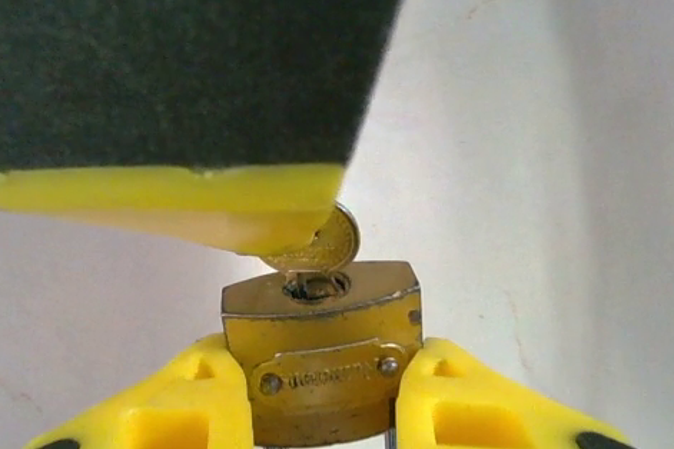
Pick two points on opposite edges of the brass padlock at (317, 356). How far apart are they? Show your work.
Real size ≈ 2.7 cm
Endpoints: (241, 367), (422, 343)
Size in the image = √((422 − 241)² + (367 − 343)²) = 183 px
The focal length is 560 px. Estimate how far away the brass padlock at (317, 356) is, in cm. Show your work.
Distance = focal length × real size ÷ size in the image = 560 × 2.7 ÷ 183 = 8.3 cm
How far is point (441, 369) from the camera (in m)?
0.082
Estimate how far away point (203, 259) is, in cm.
19.3
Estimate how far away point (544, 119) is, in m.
0.145
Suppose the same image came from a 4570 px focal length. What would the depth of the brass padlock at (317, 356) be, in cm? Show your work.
Distance = focal length × real size ÷ size in the image = 4570 × 2.7 ÷ 183 = 67.4 cm
